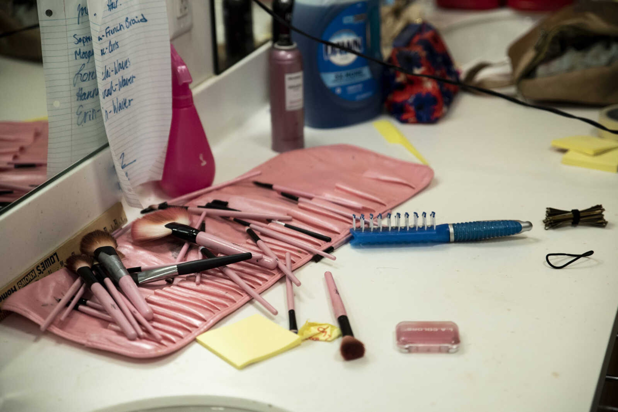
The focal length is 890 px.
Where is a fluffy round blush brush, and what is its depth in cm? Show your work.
Position in the image: (188, 233)
Edge pixels: (138, 219), (275, 261)
Size in the image = sqrt((275 - 138)**2 + (261 - 219)**2) = 143 px
Physical size ~ 16.0 cm
Depth = focal length * physical size / size in the image = 890 * 16.0 / 143 = 99.6 cm
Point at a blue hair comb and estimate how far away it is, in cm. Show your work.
Position in the image: (429, 230)
Edge pixels: (350, 230), (531, 228)
Size in the image = sqrt((531 - 350)**2 + (230 - 228)**2) = 181 px
Physical size ~ 20.4 cm
Depth = focal length * physical size / size in the image = 890 * 20.4 / 181 = 100.3 cm
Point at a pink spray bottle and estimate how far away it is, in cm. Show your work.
Position in the image: (185, 139)
Edge pixels: (173, 46), (189, 191)
Size in the image = sqrt((189 - 173)**2 + (191 - 46)**2) = 146 px
Physical size ~ 18.0 cm
Depth = focal length * physical size / size in the image = 890 * 18.0 / 146 = 109.7 cm
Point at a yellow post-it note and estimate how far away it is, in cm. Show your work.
Position in the image: (248, 340)
Edge pixels: (200, 343), (301, 339)
Size in the image = sqrt((301 - 200)**2 + (343 - 339)**2) = 101 px
Physical size ~ 9.8 cm
Depth = focal length * physical size / size in the image = 890 * 9.8 / 101 = 86.4 cm
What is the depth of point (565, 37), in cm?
138.2
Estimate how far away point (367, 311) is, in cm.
90.4
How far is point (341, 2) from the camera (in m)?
1.262
